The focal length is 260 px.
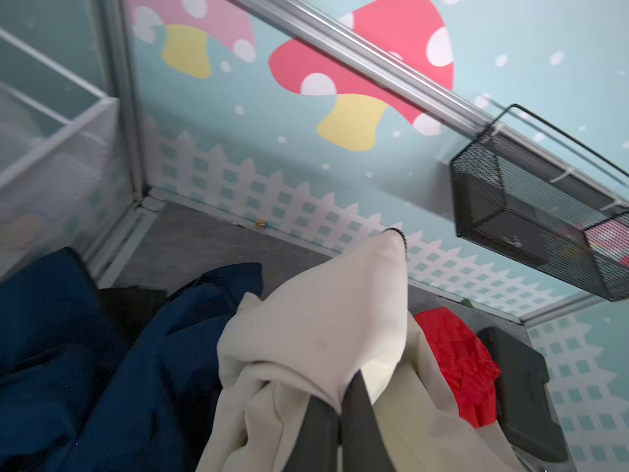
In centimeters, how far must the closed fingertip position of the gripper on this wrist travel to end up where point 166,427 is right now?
29.0

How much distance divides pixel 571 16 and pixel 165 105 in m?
0.61

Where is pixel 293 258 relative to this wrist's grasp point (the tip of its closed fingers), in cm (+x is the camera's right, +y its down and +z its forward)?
(-5.6, 0.1, 54.6)

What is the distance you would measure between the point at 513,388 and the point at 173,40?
0.92 m

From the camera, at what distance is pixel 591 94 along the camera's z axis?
0.36 m

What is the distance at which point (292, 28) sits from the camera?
33.3cm

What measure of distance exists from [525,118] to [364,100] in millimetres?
267

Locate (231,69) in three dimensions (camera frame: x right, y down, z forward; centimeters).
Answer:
(-12.5, -24.0, 41.2)

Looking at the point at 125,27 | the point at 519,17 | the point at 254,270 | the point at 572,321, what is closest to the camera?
the point at 519,17

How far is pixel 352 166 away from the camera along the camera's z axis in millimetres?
514

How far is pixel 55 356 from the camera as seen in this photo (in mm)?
303

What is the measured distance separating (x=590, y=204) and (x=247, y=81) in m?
0.66

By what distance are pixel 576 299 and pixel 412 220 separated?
2.024 ft

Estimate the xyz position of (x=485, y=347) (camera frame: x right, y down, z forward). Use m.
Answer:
(0.423, 0.256, 0.620)

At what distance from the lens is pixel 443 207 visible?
56.1cm

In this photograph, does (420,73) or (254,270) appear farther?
(254,270)

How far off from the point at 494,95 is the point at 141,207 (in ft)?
2.29

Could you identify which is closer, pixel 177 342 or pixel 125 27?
pixel 177 342

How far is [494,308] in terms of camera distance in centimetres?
84.9

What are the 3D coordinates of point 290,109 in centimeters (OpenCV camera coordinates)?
(-3.9, -20.1, 44.7)

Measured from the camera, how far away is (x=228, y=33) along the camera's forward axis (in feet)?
1.24

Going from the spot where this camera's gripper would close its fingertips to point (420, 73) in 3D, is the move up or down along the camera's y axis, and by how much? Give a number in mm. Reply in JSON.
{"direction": "up", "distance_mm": 263}

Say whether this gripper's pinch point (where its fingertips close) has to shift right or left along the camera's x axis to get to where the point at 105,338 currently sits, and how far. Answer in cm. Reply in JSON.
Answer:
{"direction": "left", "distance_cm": 28.5}

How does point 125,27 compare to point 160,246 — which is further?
point 160,246

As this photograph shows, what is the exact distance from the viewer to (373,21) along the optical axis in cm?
34.0

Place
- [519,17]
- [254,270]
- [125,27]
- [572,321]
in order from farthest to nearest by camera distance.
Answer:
[572,321] → [254,270] → [125,27] → [519,17]

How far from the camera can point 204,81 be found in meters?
0.43
